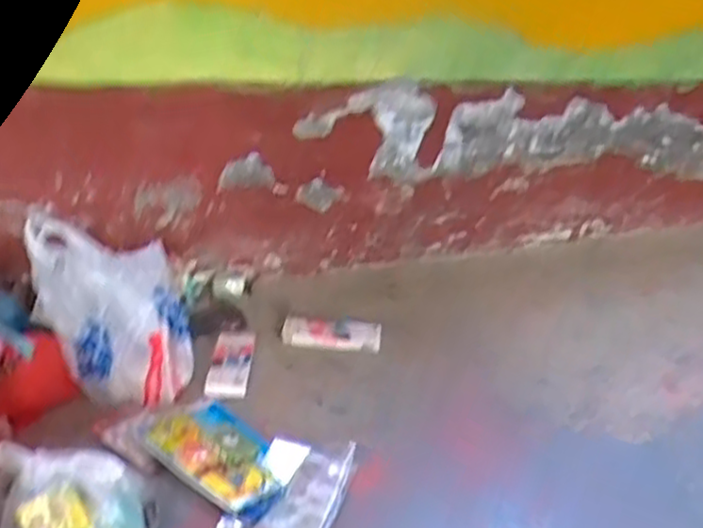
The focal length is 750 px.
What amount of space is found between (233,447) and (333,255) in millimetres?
906

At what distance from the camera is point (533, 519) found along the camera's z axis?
1.194m

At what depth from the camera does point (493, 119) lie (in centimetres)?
233.1

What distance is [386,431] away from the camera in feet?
4.736

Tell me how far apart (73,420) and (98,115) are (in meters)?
0.684

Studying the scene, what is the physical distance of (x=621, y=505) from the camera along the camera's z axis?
123.4 centimetres

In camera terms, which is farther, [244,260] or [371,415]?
[244,260]

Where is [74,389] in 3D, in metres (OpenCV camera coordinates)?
(-0.516, 0.235, 1.394)

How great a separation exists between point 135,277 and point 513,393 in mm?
747

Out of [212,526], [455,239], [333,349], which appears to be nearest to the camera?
[212,526]

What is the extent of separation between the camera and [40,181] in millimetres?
1647

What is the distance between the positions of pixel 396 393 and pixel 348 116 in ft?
2.598

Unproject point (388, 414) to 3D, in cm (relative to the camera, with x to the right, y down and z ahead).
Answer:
(7.4, 29.8, 148.1)

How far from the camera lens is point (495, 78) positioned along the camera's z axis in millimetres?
2335

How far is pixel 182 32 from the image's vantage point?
1823 mm

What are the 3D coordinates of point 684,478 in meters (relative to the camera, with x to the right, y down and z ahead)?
(0.583, 0.375, 1.309)

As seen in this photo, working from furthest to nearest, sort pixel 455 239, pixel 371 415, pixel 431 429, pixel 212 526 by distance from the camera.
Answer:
pixel 455 239 > pixel 371 415 > pixel 431 429 > pixel 212 526

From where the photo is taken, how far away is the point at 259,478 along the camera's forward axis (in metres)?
1.233

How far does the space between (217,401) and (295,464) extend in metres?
0.245

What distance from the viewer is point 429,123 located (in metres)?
2.208

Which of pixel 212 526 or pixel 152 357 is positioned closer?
pixel 212 526

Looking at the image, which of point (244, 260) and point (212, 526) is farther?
point (244, 260)

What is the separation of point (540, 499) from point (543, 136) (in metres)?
1.542
